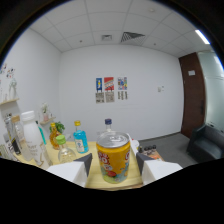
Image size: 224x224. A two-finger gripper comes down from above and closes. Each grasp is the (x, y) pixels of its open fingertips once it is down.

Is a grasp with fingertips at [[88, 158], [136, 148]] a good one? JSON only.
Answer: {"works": true}

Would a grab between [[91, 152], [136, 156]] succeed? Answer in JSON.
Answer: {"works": true}

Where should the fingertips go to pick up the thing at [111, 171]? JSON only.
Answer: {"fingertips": [[87, 151], [140, 152]]}

